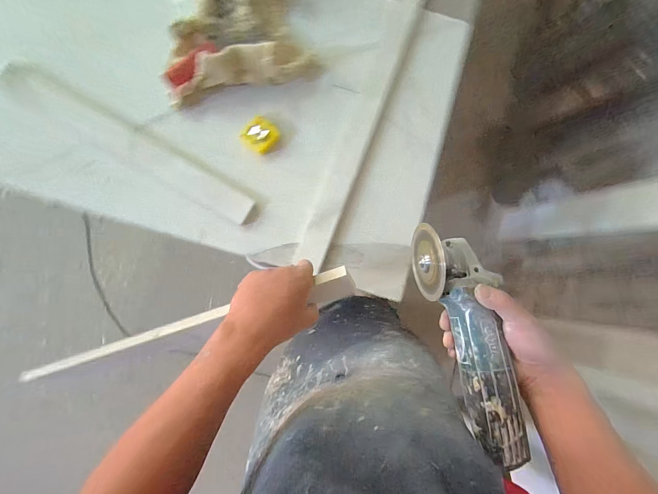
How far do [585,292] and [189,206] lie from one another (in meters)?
1.448

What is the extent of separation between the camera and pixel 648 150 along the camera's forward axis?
1077 mm

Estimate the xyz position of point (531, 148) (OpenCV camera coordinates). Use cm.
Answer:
(97.3, -47.3, 142.8)

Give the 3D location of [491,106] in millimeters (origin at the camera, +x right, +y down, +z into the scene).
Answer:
(816, -704, 1495)

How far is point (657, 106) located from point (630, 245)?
1.588 feet

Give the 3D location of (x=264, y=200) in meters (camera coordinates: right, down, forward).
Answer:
(-0.118, -0.087, 0.549)

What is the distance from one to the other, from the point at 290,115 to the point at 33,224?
1.324m

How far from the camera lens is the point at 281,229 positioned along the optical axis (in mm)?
553

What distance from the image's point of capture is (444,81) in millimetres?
600

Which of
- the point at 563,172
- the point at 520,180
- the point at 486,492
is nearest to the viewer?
the point at 486,492

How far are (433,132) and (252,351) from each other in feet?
1.694

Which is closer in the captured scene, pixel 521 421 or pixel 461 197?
pixel 521 421

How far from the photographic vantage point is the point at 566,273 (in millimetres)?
1218

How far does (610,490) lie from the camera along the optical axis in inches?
11.10

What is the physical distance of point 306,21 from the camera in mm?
580

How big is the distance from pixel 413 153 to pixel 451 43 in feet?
0.834

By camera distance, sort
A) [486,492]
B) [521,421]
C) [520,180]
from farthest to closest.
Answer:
1. [520,180]
2. [521,421]
3. [486,492]

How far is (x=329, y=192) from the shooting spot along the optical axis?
554mm

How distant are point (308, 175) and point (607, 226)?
1.141m

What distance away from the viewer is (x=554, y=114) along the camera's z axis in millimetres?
1310

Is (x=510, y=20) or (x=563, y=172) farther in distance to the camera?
(x=510, y=20)

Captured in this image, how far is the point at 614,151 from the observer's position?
1170 mm

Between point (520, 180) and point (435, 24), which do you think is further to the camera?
point (520, 180)
